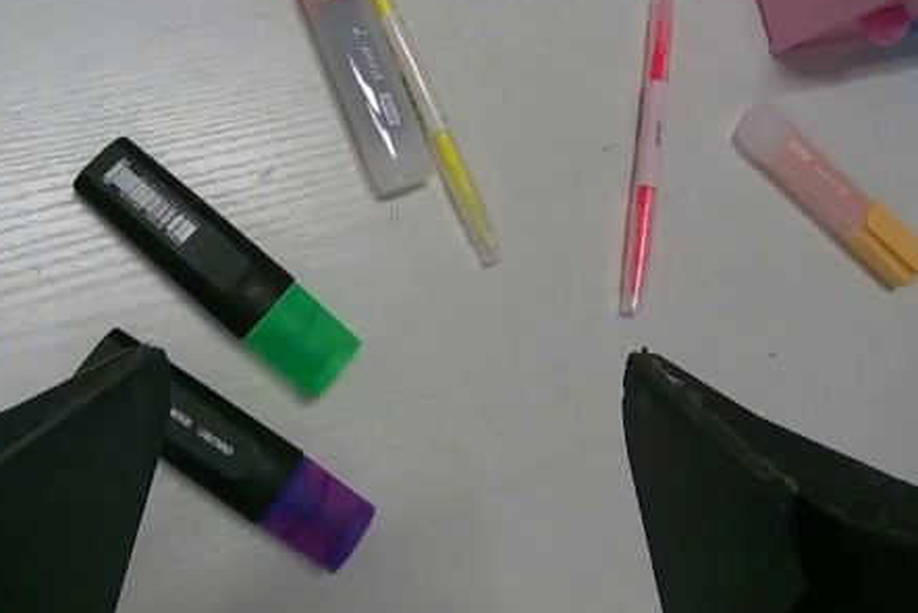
tool tip to the yellow-orange highlighter near 889,250, distance please
32.6 centimetres

Is the purple-capped black marker near 217,445 on the left or right of the gripper as seen in the photo?
Left

Estimate how much forward motion is left before the fingertips draw level with the purple-capped black marker near 217,445.
3.8 centimetres

